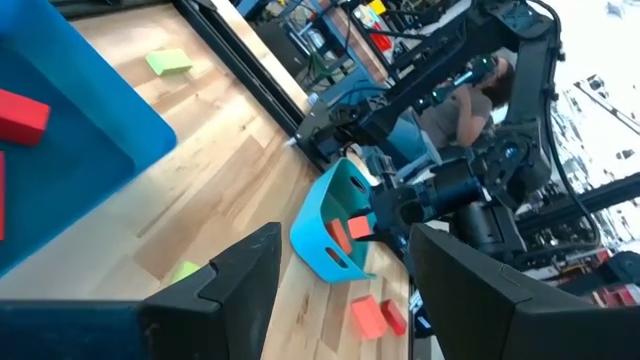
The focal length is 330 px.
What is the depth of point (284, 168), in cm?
56.8
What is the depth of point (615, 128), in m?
4.137
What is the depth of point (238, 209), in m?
0.446
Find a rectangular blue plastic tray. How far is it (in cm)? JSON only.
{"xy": [107, 138], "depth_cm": 34.4}
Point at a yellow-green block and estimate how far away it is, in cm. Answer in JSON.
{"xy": [170, 61], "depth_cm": 45.3}
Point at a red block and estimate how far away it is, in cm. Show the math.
Pixel: (394, 318)
Opposite edges: (384, 302), (404, 333)
Span in pixels = √((404 − 384)² + (333 − 302)²) = 37 px
Real span ≈ 7.2 cm
Distance from the camera = focal length × real span ÷ span in pixels = 330 × 7.2 ÷ 37 = 64.2 cm
